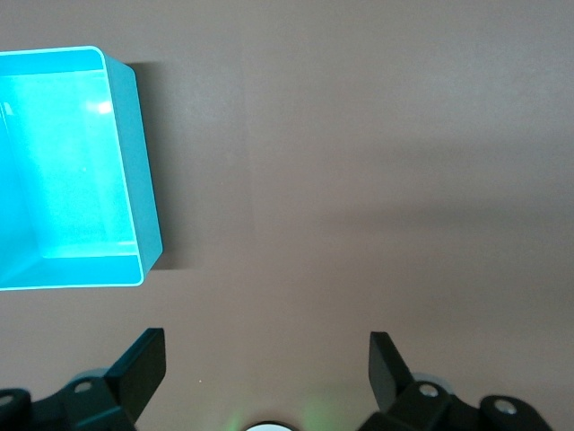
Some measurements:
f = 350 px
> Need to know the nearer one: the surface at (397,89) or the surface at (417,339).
Going with the surface at (397,89).
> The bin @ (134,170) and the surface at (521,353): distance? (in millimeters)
Roughly 736 millimetres in a straight line.
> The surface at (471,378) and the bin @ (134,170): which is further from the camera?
Looks like the surface at (471,378).
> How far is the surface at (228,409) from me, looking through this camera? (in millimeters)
Its depth is about 688 millimetres.
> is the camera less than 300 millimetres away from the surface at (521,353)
no
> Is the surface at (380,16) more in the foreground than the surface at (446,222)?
yes
